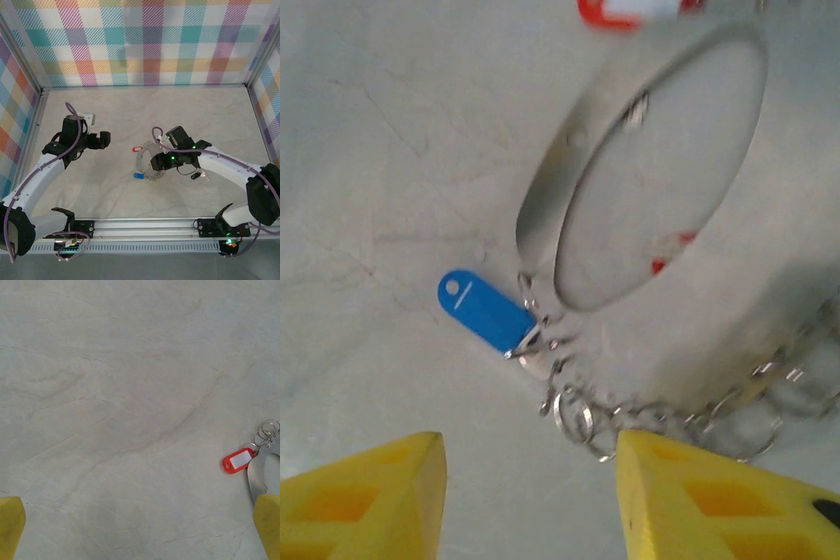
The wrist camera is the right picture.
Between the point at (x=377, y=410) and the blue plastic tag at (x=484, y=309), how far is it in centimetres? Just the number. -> 9.2
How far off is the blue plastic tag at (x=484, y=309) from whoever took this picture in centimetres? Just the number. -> 19.7
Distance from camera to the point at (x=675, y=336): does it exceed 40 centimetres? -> No.
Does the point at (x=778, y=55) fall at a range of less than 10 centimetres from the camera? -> No.
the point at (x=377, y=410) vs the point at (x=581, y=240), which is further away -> point at (x=377, y=410)
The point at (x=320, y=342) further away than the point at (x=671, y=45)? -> Yes.
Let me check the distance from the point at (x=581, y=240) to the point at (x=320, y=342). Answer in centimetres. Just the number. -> 16.7
